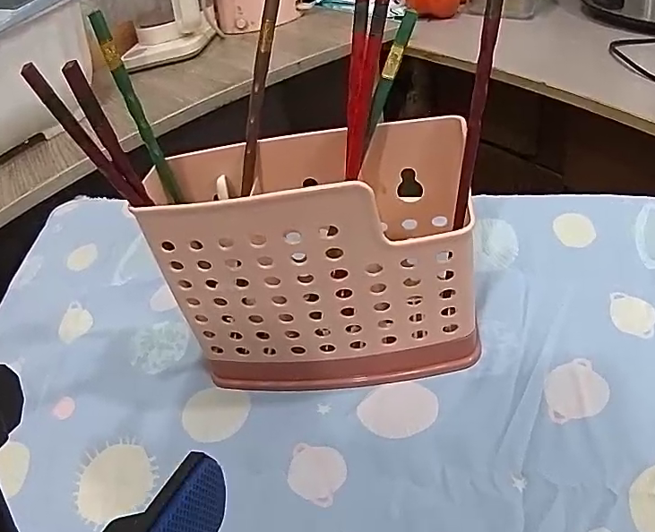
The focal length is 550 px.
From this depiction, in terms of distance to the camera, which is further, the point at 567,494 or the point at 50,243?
the point at 50,243

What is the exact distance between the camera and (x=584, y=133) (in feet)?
2.333

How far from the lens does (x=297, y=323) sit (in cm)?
32.7

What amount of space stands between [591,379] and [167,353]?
0.303m

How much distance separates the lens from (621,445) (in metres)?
0.271

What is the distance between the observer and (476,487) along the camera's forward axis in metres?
0.278

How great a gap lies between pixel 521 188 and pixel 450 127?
65.6 centimetres

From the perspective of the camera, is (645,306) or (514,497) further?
(645,306)

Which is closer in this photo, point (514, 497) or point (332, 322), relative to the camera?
point (514, 497)

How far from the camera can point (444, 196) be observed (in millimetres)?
330

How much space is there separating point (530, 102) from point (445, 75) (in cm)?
16.9

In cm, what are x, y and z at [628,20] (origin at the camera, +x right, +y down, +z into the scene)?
(46.8, -41.9, 75.0)

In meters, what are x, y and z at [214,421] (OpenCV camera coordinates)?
(-0.077, 0.099, 0.351)

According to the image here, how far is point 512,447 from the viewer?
0.957ft

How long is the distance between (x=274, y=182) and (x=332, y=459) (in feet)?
0.555

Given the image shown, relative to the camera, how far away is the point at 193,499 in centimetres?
9.6

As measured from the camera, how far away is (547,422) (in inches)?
11.73

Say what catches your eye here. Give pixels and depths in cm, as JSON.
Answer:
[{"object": "pink perforated utensil holder", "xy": [311, 290], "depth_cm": 30.9}, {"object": "blue patterned cloth", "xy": [537, 463], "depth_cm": 28.0}]
